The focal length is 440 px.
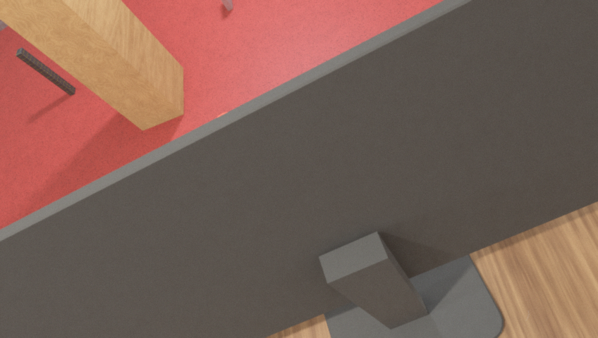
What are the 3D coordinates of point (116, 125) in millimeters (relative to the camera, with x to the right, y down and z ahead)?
(-973, -231, 2322)

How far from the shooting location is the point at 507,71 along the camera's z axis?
24.3 cm

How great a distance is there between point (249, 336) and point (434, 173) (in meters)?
0.327

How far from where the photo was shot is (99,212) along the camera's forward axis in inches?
9.59

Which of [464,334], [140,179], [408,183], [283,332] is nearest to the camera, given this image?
[140,179]

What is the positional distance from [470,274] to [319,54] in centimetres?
157.7

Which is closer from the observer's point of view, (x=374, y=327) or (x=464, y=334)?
(x=464, y=334)

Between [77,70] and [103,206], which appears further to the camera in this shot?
[77,70]

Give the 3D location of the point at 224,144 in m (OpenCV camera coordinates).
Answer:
(-0.039, -0.013, 0.226)

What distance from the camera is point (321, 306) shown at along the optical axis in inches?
19.90

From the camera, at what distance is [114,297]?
1.102 ft

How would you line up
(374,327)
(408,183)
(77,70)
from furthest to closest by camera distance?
1. (77,70)
2. (374,327)
3. (408,183)

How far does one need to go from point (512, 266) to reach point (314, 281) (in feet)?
0.995

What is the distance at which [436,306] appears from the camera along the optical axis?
22.75 inches

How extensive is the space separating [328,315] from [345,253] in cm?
28.9

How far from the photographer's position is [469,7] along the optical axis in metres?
0.197

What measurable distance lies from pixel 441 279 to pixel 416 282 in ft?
0.109

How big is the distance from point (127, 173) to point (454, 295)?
1.594ft

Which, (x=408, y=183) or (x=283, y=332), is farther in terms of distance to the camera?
(x=283, y=332)

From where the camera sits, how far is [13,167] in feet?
8.192

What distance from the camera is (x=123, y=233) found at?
26.8cm

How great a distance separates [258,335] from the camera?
530 millimetres

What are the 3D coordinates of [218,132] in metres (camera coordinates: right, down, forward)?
(-0.040, -0.018, 0.218)
